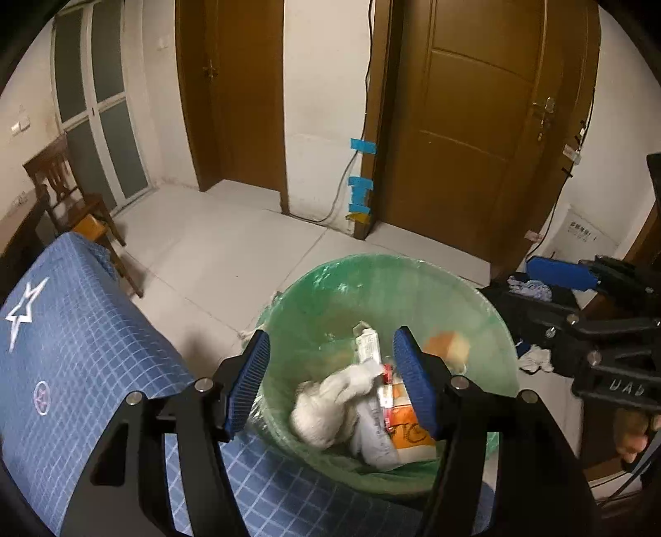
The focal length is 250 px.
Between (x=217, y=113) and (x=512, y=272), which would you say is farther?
(x=217, y=113)

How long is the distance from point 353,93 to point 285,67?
37.9 centimetres

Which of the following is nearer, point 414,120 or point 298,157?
point 414,120

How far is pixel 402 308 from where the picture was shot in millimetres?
309

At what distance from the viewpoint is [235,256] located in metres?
1.322

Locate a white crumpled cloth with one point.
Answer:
(331, 401)

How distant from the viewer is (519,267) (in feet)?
3.358

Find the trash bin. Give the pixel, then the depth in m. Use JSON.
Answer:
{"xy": [488, 314], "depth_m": 0.240}

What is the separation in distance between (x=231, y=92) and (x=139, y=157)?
1121mm

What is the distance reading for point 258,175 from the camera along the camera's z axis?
1.746 m

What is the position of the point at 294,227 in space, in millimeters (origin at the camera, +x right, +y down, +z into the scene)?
(-235, -285, 1495)

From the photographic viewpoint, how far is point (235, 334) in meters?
1.006

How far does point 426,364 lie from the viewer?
86 millimetres

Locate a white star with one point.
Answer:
(25,318)

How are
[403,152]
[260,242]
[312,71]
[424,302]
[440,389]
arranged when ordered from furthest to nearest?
1. [260,242]
2. [403,152]
3. [312,71]
4. [424,302]
5. [440,389]

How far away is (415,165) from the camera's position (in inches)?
47.39

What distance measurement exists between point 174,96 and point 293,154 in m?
1.166

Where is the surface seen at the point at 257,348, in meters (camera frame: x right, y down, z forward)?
(-0.031, 0.030, 0.098)

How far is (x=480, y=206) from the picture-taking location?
117.7cm

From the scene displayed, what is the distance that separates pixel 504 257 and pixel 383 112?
38.04 inches
